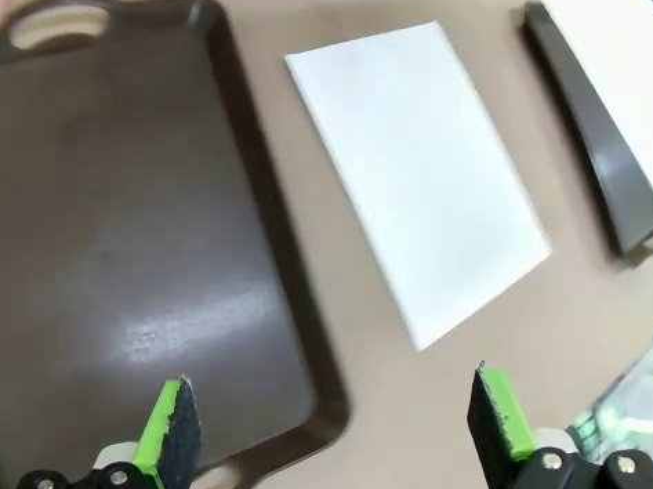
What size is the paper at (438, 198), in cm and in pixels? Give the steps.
Physical size ≈ 30.1 cm
Opposite edges: (366, 38), (485, 302)
Size in pixels = sqrt((485 - 366)^2 + (302 - 38)^2) = 290 px
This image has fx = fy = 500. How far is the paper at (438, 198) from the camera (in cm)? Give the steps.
Depth = focal length * physical size / size in pixels = 500 * 30.1 / 290 = 51.9 cm
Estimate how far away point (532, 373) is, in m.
0.510
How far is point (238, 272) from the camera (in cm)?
38.3
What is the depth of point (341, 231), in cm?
43.4
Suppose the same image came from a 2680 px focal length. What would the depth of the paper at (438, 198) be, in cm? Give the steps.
Depth = focal length * physical size / size in pixels = 2680 * 30.1 / 290 = 278.2 cm
